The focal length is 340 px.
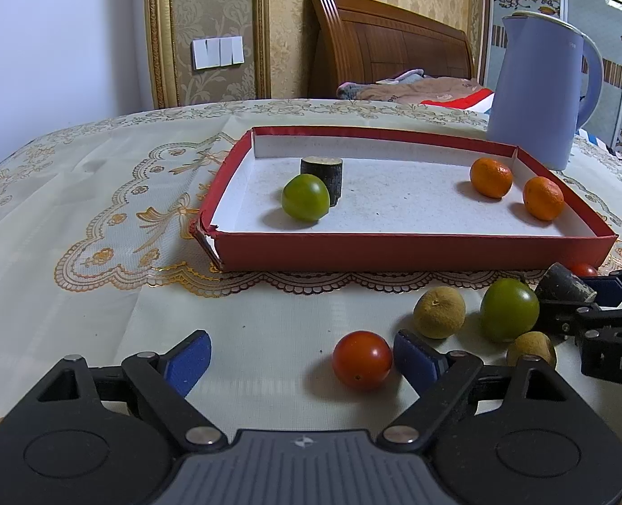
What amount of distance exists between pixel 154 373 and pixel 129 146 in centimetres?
42.0

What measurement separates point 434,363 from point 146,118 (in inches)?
24.27

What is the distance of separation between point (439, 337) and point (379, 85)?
124.4 cm

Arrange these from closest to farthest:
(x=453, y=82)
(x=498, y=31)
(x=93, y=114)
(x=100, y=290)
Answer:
(x=100, y=290) < (x=93, y=114) < (x=453, y=82) < (x=498, y=31)

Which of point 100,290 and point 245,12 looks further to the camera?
point 245,12

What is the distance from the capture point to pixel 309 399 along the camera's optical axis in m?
0.14

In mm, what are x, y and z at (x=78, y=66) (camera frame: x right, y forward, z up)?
(-591, 609, 479)

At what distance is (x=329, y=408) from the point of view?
133mm

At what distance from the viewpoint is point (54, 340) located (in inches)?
5.83

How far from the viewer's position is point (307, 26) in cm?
106.2

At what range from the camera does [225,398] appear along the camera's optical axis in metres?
0.14

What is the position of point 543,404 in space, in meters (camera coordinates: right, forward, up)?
(0.055, 0.060, -0.036)

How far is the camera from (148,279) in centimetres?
19.1

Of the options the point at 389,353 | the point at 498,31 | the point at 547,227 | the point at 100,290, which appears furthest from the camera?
the point at 498,31

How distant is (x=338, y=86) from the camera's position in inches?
43.83

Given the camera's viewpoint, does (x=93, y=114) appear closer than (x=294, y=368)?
No

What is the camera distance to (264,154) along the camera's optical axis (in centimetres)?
33.7

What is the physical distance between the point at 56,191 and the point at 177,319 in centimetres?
27.5

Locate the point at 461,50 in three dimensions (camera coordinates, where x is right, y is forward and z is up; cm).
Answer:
(110.7, 196.1, 147.3)

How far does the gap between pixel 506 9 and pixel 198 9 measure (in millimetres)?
3394

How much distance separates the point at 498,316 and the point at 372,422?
8.4cm

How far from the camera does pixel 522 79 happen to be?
366 mm
